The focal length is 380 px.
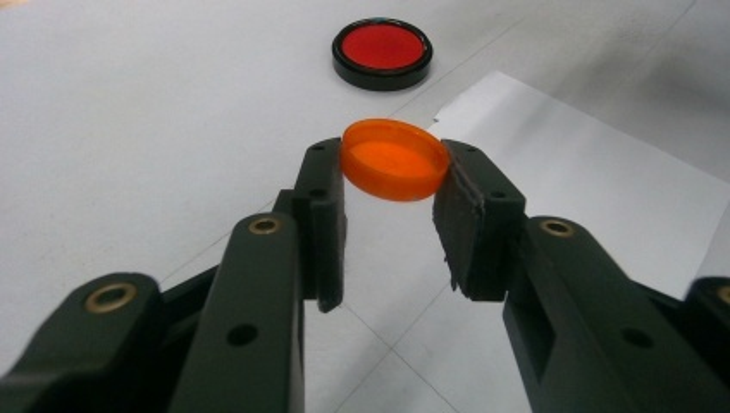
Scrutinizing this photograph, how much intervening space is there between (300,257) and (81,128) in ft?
0.715

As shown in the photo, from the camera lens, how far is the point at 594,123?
0.769 feet

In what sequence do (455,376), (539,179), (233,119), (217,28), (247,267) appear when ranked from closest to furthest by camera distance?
(247,267) → (455,376) → (539,179) → (233,119) → (217,28)

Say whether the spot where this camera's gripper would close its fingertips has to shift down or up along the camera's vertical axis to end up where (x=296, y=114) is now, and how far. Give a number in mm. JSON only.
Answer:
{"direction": "up", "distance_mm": 52}

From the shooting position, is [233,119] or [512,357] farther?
[233,119]

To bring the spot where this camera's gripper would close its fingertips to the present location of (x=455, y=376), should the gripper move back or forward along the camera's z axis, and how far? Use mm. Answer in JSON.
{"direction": "forward", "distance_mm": 39}

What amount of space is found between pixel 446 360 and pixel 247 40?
0.254 m

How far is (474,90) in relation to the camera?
25.0cm

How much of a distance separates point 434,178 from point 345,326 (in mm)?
92

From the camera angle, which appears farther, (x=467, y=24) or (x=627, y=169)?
(x=467, y=24)

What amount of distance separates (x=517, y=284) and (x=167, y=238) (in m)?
0.161

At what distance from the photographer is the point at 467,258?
8.3cm

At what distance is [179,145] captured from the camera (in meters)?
0.213

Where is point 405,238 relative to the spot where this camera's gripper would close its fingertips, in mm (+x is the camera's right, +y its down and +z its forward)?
(15, 20, 75)

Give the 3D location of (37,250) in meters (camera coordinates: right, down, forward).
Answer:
(-0.152, 0.020, 0.172)

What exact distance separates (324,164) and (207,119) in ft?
0.550

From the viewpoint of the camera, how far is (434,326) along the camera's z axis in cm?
15.8

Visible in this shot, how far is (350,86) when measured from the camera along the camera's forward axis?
0.813 feet

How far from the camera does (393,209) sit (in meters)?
0.192

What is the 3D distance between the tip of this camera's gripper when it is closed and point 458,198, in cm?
2.6

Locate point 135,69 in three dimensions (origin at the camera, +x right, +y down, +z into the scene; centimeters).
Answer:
(-15.6, -9.3, 25.2)

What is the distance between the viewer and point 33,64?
0.824 ft

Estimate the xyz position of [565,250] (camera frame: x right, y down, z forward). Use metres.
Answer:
(0.037, 0.008, 0.068)

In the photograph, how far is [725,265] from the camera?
178 millimetres

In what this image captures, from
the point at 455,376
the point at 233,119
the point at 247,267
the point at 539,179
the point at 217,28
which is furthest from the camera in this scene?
the point at 217,28

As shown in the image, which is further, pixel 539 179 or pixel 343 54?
pixel 343 54

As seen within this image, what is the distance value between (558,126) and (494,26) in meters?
0.116
